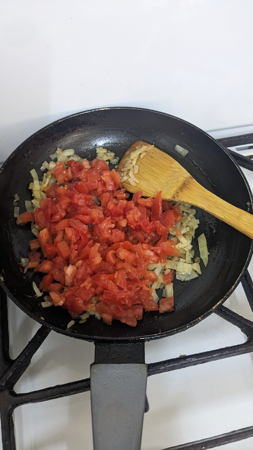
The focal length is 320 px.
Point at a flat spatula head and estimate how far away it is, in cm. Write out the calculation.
Pixel: (156, 173)
Endpoints: (121, 159), (183, 185)
Apparent size = sqrt((183 - 121)^2 + (185 - 159)^2) = 67 px
Actual size ≈ 7.1 cm
Distance = focal length * actual size / apparent size = 320 * 7.1 / 67 = 33.9 cm
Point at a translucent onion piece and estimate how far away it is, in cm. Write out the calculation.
Pixel: (203, 249)
Endpoints: (202, 233), (206, 267)
Apparent size = sqrt((206 - 202)^2 + (267 - 233)^2) = 34 px
Actual size ≈ 3.5 cm
Distance = focal length * actual size / apparent size = 320 * 3.5 / 34 = 32.9 cm
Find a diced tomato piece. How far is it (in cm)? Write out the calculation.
Pixel: (157, 206)
Endpoints: (156, 218), (159, 191)
Apparent size = sqrt((159 - 156)^2 + (218 - 191)^2) = 27 px
Actual size ≈ 2.8 cm
Distance = focal length * actual size / apparent size = 320 * 2.8 / 27 = 33.2 cm
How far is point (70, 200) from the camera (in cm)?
32.0
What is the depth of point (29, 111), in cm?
32.4
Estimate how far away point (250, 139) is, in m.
0.370
